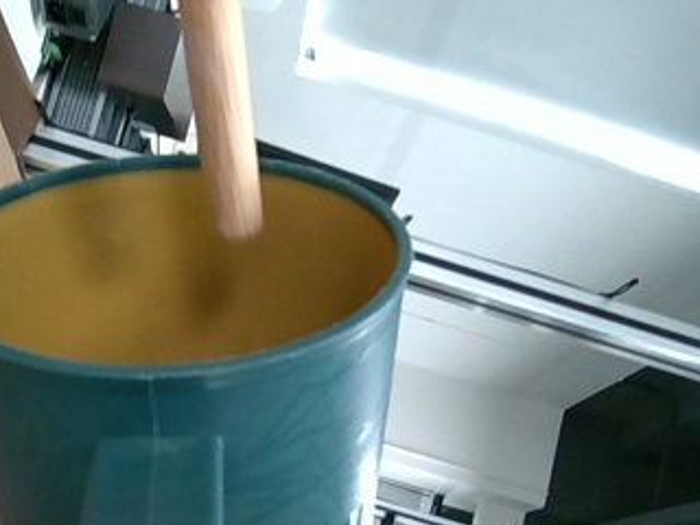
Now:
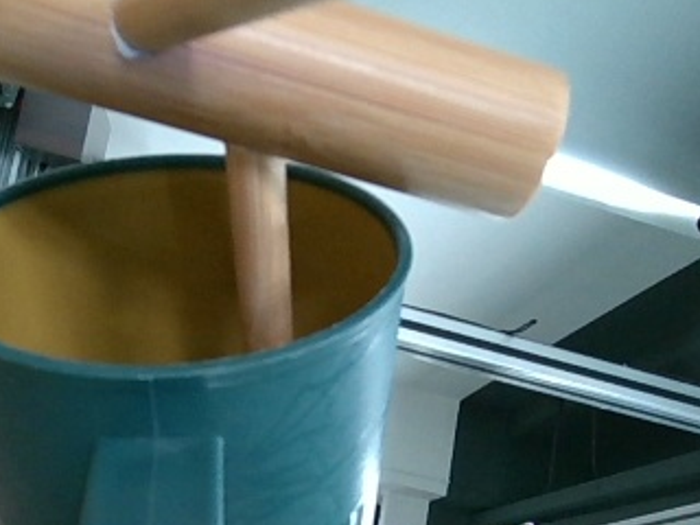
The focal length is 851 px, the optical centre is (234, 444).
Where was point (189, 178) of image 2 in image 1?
moved
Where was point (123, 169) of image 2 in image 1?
on the gripper
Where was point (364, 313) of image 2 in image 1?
on the gripper
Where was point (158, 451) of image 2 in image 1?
moved
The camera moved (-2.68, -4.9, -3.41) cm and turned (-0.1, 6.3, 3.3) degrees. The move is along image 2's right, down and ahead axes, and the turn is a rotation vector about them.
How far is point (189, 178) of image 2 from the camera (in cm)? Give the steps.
Same point in image 1: it moved, so can't triangulate
Depth by eye: about 16.2 cm
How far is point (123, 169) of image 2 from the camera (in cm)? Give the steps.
Same point in image 1: it moves with the camera, so can't triangulate
Depth by eye: about 16.0 cm
